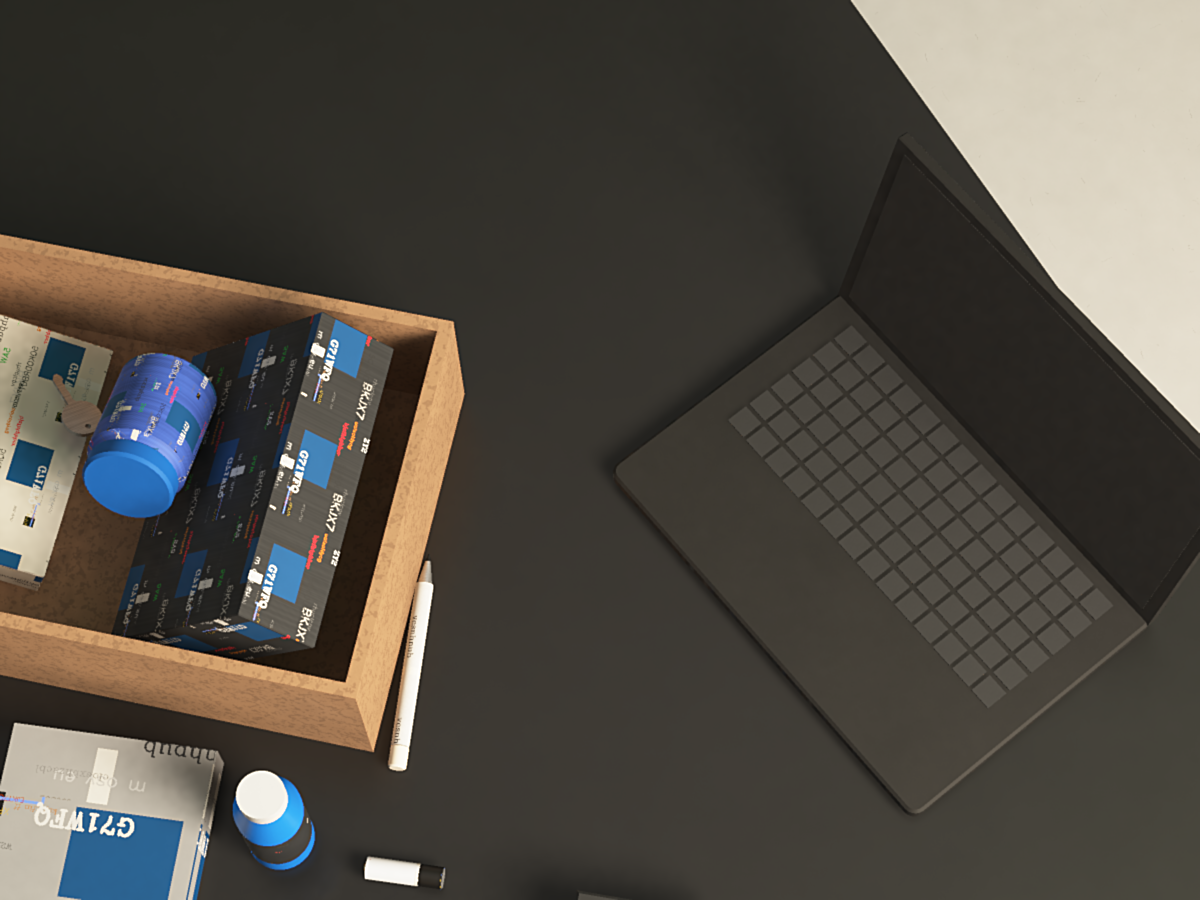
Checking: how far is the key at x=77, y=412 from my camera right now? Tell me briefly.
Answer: 6.2 feet or so.
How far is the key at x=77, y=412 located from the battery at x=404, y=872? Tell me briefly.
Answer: About 1.2 feet, straight-line.
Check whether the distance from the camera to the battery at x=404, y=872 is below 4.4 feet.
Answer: No
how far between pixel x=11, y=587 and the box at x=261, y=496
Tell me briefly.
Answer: About 0.8 feet apart.
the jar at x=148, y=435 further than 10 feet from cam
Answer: No
